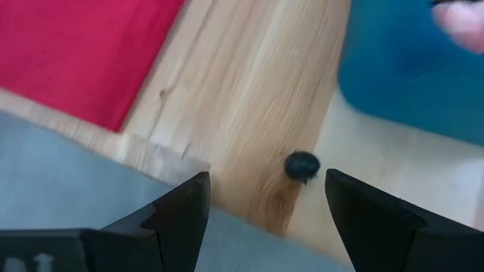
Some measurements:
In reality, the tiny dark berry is 1.6 cm wide.
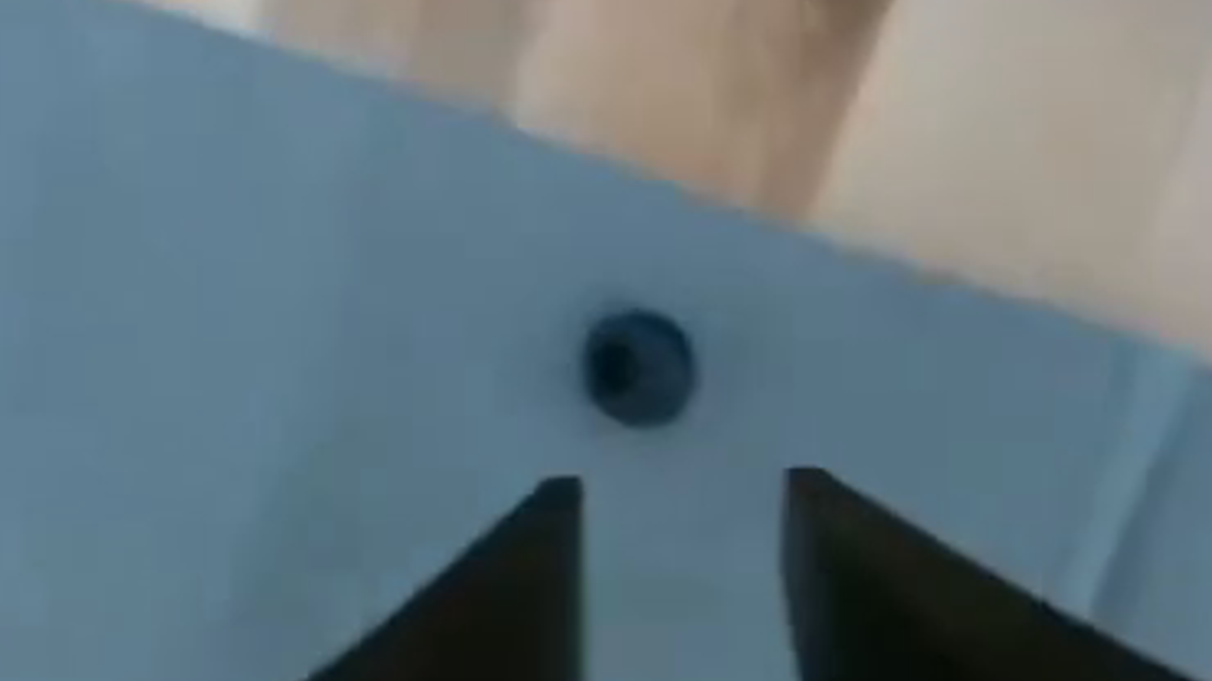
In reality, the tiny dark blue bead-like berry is 1.5 cm wide.
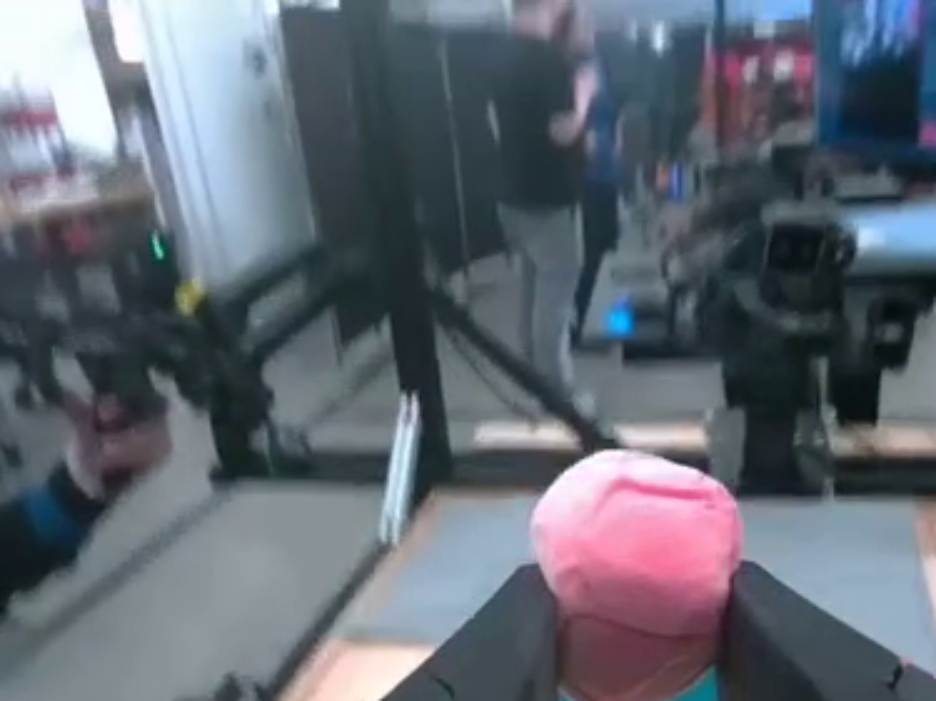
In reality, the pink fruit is 2.3 cm wide.
